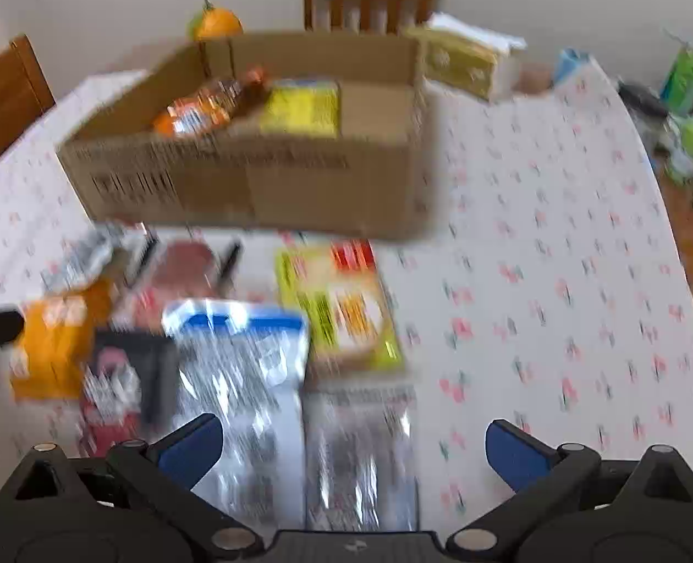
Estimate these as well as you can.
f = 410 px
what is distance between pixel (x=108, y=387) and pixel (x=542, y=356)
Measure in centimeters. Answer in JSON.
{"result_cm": 23.7}
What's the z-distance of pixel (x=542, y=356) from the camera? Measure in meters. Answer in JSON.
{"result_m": 0.220}
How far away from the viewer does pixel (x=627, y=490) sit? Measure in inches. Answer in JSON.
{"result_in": 2.2}
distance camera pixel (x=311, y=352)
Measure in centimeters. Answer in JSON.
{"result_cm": 19.9}
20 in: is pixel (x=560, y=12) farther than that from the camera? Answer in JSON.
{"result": true}
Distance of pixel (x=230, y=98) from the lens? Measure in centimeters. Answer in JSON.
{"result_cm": 34.2}
